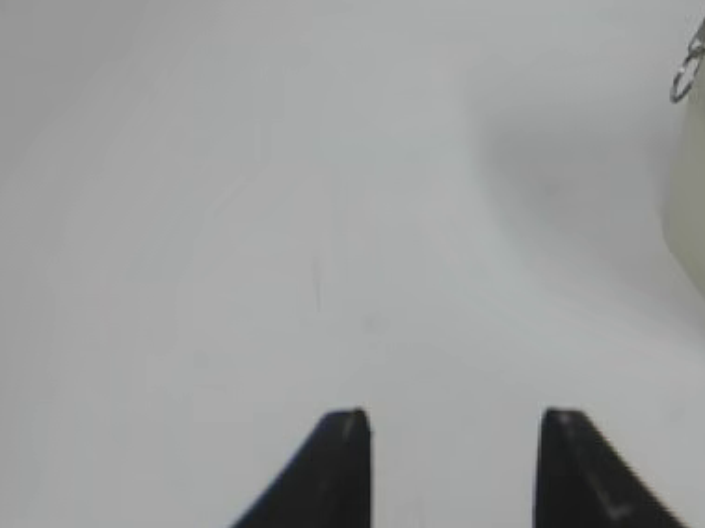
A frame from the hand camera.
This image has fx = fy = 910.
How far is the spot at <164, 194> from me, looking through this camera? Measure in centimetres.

46.0 centimetres, roughly.

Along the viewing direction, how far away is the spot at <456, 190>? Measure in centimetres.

Depth: 45.3 centimetres.

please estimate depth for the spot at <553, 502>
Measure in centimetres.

Depth: 10.2 centimetres.

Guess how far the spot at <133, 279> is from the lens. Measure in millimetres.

About 423 millimetres.

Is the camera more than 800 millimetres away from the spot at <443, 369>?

no

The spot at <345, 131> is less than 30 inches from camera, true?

yes

